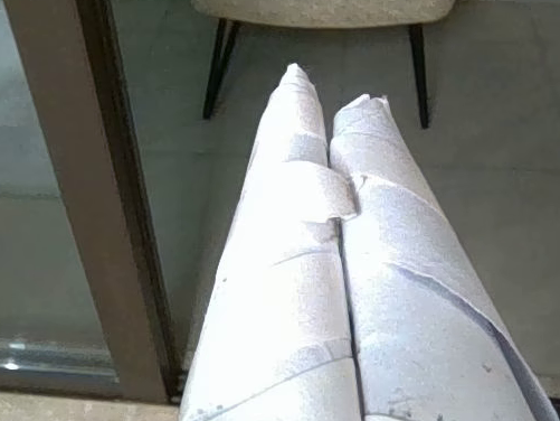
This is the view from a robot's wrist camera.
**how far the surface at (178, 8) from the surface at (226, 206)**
0.85 metres

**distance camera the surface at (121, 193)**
0.93 metres

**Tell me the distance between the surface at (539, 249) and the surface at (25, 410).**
1.10 metres

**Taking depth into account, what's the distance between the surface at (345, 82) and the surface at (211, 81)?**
0.38 metres

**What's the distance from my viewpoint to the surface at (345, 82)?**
1.98 metres

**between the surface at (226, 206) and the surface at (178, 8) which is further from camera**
the surface at (178, 8)

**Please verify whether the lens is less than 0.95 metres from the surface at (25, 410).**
no

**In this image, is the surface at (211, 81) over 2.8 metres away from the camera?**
no

